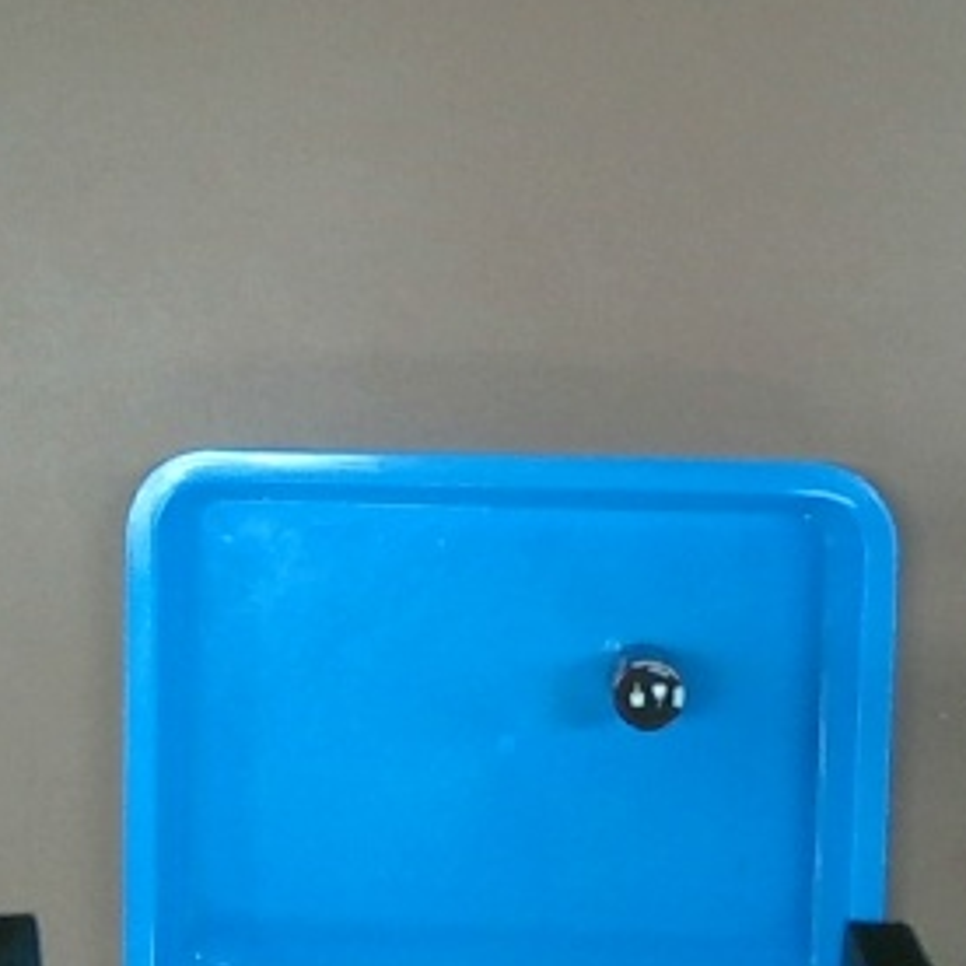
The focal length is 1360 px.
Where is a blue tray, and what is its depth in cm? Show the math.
Pixel: (411, 838)
Opposite edges: (127, 748), (886, 764)
Span in the image = √((886 - 127)² + (764 - 748)²) = 759 px
Real span ≈ 33.2 cm
Distance = focal length · real span / span in the image = 1360 · 33.2 / 759 = 59.5 cm
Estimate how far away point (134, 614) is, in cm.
59.1
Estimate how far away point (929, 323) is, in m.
0.610
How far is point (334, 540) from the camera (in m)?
0.612
